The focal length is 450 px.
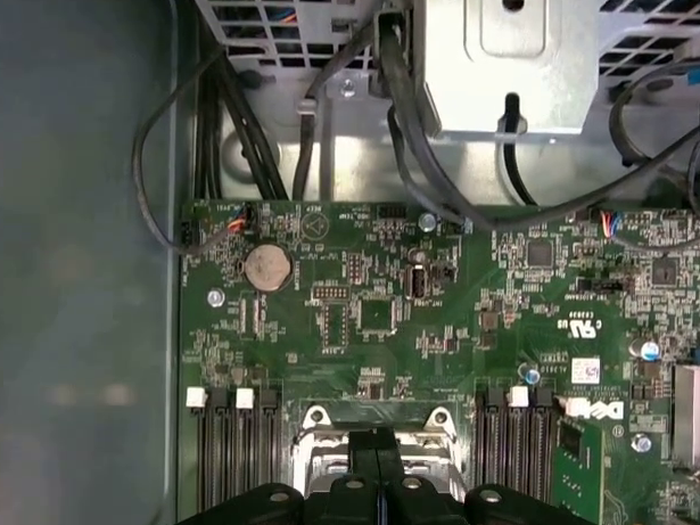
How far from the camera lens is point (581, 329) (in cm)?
20.5

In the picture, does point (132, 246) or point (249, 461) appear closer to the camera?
point (132, 246)

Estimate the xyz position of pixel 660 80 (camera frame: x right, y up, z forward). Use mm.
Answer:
(148, 87, 215)

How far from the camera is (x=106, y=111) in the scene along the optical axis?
0.142 meters

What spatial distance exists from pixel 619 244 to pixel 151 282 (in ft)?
0.673

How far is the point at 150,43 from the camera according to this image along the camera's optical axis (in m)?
0.173

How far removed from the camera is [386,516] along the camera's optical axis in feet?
0.345

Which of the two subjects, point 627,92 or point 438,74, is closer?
point 438,74

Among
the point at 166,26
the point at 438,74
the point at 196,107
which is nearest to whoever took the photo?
the point at 438,74

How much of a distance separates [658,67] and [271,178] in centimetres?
18.2

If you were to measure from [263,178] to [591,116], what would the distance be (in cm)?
16.2

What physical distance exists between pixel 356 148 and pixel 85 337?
141 mm

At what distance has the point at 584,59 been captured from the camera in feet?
0.404

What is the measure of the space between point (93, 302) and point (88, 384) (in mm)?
25

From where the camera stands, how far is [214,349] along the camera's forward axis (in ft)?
0.665

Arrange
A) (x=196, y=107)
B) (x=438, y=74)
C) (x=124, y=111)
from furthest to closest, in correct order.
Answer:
(x=196, y=107) → (x=124, y=111) → (x=438, y=74)

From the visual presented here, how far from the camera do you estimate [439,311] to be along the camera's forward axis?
20.4 cm

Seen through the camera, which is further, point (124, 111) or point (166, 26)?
point (166, 26)

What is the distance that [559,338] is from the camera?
0.205 meters

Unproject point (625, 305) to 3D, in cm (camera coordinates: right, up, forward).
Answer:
(12.6, -2.0, 20.6)

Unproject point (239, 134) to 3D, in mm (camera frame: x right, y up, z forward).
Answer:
(-52, 60, 211)

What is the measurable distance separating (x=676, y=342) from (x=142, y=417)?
0.764 feet

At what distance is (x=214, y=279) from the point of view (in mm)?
203
